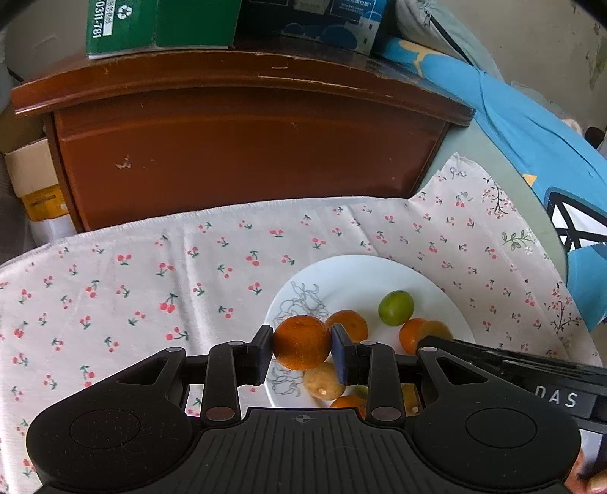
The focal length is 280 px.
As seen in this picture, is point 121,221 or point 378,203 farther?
point 378,203

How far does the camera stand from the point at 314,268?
253 millimetres

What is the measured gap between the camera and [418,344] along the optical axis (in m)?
0.21

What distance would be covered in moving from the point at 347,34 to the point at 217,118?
0.31m

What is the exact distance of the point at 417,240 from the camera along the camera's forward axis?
1.117 ft

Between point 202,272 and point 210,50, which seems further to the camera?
point 202,272

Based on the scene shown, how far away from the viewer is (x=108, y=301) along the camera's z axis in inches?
7.71

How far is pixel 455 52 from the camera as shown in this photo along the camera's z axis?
29.5 centimetres

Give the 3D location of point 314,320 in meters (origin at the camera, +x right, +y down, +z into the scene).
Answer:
(0.006, 0.031, 0.152)

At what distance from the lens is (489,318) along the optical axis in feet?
0.93

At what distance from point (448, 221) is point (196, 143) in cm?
32.4

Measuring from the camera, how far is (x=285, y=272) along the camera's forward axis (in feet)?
0.85

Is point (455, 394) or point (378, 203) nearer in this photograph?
point (455, 394)

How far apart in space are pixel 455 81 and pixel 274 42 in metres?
0.26

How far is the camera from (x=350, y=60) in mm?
236

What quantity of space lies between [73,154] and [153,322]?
0.16 meters

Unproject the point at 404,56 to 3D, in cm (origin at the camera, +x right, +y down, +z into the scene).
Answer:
(16.8, -34.5, 36.1)

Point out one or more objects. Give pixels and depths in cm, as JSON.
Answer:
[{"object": "yellow-brown fruit", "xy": [323, 382], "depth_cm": 17.4}, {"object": "green fruit", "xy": [395, 308], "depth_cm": 22.9}, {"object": "blue cloth", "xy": [531, 133], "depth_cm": 22.4}, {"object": "orange mandarin", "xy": [301, 342], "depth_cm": 13.9}, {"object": "white plate", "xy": [364, 274], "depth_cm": 26.8}, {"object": "brown wooden cabinet", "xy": [247, 144], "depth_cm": 24.4}]
